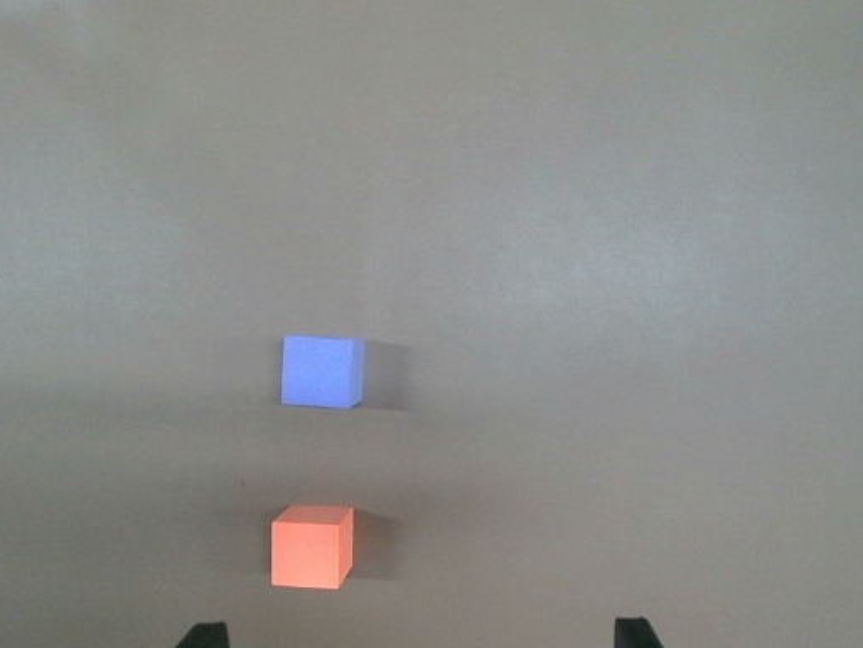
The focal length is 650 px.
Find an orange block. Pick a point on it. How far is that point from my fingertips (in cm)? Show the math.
Where the fingertips would meet: pixel (423, 632), depth ≈ 16.4 cm
Orange block: pixel (310, 535), depth ≈ 58.6 cm
Forward = object depth - fingertip depth = 58.6 - 16.4 = 42.2 cm
Right of the fingertips ≈ -12.9 cm
Down from the fingertips ≈ 6.8 cm
Straight-line distance = √(forward² + right² + down²) = √(42.2² + (-12.9)² + 6.8²) = 44.6 cm
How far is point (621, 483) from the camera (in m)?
0.623
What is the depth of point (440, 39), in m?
0.590
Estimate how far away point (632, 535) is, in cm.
62.8
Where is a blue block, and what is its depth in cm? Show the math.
Location: (321, 367)
Edge pixels: (321, 405), (325, 337)
Span in the image = √((325 - 321)² + (405 - 337)²) = 68 px
True span ≈ 5.9 cm
Distance = focal length × true span / span in the image = 650 × 5.9 / 68 = 56.4 cm
